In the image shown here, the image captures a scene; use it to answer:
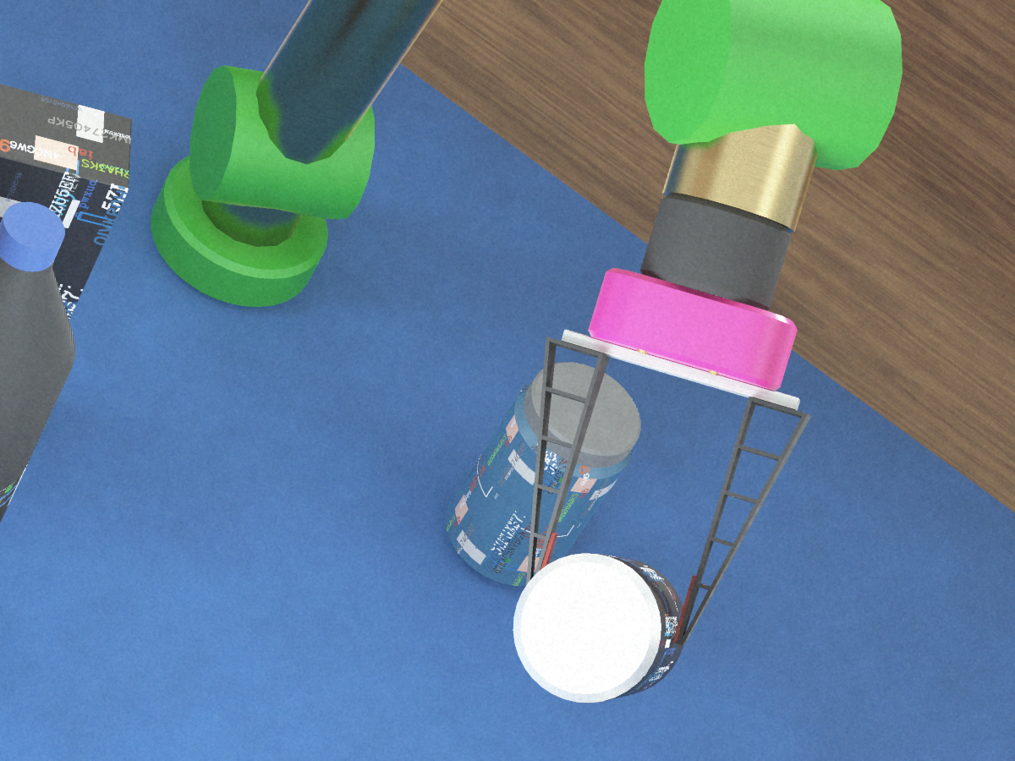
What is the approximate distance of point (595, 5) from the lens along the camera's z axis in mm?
2165

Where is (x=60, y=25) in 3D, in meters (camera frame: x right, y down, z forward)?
(-0.294, -0.234, 2.002)

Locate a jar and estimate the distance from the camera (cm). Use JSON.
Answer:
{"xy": [508, 473], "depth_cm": 177.8}

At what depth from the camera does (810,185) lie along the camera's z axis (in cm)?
215.9

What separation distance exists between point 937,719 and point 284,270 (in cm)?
49.7

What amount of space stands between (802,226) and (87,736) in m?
0.757

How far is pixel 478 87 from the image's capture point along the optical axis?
88.66 inches

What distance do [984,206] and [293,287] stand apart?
1.661ft

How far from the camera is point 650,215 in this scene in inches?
88.13

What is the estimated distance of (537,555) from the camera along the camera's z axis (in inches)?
71.34

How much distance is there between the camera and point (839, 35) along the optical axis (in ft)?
4.524

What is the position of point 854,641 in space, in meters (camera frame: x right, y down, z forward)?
(0.220, 0.165, 1.927)

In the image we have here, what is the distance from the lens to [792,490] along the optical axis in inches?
78.55

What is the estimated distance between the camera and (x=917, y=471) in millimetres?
2057

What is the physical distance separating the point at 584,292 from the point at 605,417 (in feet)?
0.919

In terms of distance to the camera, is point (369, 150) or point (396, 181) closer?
point (369, 150)

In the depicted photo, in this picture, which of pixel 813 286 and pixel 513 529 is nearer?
pixel 513 529

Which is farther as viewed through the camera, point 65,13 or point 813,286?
point 813,286
